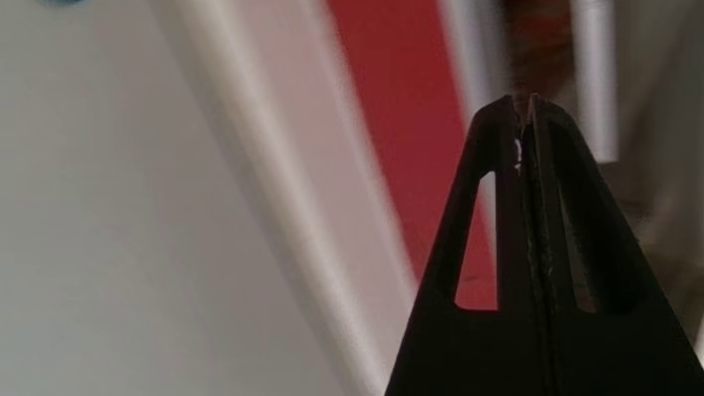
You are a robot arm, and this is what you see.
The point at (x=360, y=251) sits 75.9 centimeters from the camera.
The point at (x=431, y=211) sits 71.5 centimeters from the camera.
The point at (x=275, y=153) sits 67.1 centimeters from the camera.
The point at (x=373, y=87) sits 64.8 centimeters from the camera.
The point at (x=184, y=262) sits 64.8 centimeters from the camera.
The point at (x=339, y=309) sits 81.6 centimeters from the camera.
